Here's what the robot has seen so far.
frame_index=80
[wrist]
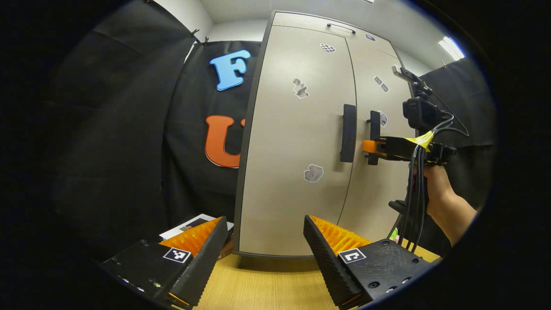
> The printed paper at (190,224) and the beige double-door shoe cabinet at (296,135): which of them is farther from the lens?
The printed paper.
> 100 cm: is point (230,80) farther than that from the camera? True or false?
False.
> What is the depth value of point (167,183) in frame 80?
64.9 cm.
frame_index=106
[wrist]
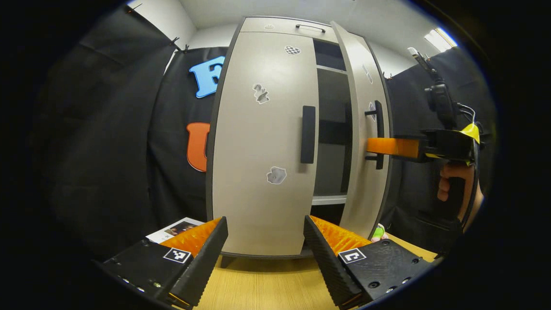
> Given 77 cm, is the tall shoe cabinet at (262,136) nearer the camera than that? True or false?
True.
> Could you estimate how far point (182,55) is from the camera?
70.1 cm.
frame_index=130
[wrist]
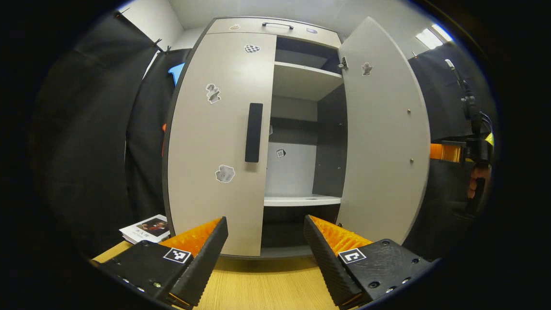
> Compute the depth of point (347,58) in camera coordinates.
34.4 cm.
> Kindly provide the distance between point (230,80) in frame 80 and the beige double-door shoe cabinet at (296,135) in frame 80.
65.7 cm.
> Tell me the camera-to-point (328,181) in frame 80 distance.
32.4 cm.
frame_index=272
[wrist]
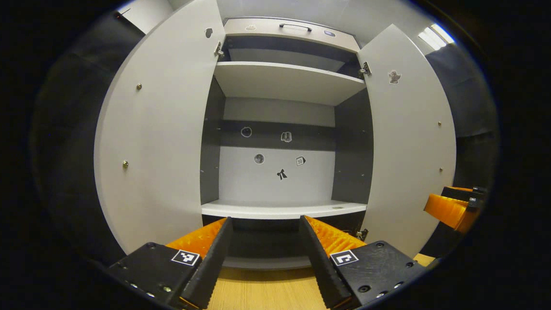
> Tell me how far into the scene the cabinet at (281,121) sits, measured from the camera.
56.3 cm.
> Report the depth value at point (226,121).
54.8 cm.
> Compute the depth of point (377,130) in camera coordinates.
32.5 cm.
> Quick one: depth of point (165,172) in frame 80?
64.3 cm.
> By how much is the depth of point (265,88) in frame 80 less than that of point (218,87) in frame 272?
10.4 cm.
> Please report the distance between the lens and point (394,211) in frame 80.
32.3 cm.
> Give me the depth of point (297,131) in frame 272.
57.2 cm.
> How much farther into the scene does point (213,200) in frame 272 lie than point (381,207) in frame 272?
18.1 cm.
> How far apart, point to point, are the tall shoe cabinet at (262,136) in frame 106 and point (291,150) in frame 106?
7.5 cm.
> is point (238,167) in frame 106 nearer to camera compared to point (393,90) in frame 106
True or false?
True.
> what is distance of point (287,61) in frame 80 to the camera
31.2 cm.
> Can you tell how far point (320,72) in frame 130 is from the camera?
37.2 cm.
